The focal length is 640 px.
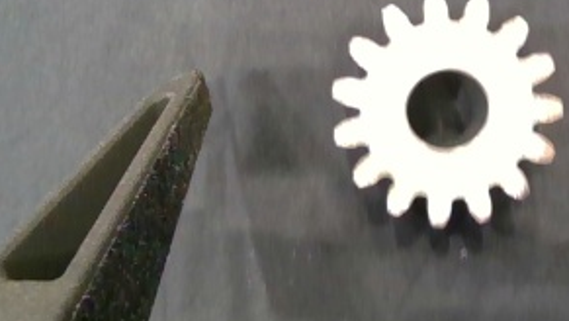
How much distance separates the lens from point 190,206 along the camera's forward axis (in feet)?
0.485

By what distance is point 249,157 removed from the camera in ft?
0.474

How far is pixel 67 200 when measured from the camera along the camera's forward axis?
0.095 metres

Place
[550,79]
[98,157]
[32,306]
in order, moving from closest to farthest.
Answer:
[32,306] → [98,157] → [550,79]

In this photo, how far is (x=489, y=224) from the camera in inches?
5.42

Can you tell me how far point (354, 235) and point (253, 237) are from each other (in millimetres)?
23

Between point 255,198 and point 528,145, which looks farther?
point 255,198

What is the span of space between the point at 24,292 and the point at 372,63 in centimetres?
6.5

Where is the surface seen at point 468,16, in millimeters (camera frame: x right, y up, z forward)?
(33, 26, 110)

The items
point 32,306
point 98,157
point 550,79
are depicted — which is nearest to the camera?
point 32,306

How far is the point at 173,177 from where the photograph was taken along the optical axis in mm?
113

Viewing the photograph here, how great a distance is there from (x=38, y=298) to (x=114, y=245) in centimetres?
1.2

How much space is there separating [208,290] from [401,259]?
4.4 cm

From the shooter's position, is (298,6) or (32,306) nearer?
(32,306)

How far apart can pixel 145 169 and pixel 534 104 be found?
0.067 m

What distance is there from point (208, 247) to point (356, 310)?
0.036 meters

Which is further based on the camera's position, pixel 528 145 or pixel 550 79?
pixel 550 79

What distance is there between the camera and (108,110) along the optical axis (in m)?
0.148

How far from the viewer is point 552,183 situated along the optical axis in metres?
0.134

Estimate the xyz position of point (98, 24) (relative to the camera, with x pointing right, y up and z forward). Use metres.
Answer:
(-0.040, 0.030, 0.146)

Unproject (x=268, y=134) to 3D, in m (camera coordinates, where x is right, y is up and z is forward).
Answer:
(-0.003, 0.006, 0.143)

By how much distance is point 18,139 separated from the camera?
15.2 centimetres

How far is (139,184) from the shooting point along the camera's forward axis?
0.327 ft
